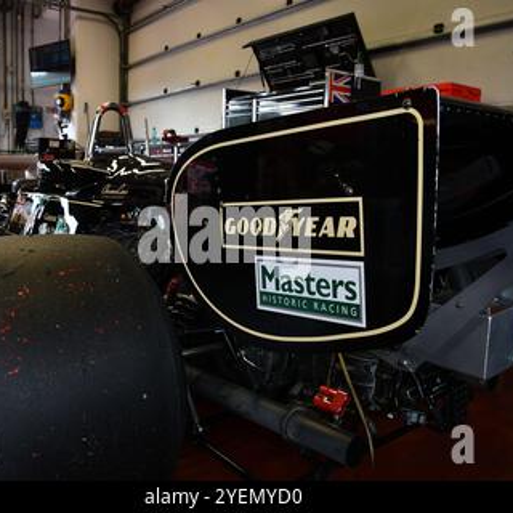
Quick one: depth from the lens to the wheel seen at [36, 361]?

84.2 centimeters

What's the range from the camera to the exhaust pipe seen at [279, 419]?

115.2 centimeters

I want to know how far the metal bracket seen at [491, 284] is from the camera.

111.2 centimeters

